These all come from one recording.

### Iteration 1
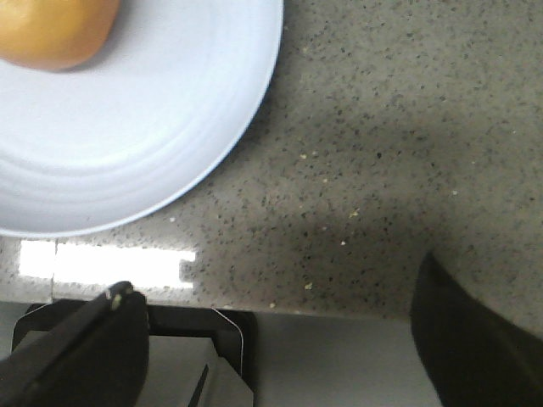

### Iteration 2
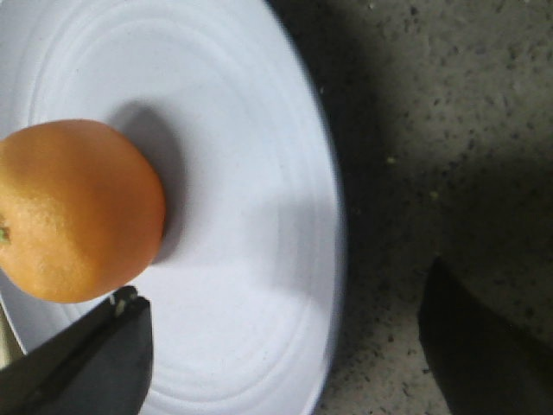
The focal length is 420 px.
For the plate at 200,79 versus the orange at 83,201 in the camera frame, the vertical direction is up.
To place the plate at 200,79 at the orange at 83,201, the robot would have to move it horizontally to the left in the image.
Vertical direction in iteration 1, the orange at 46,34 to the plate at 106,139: down.
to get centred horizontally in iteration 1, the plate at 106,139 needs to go right.
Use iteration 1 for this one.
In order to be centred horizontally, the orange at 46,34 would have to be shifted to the right.
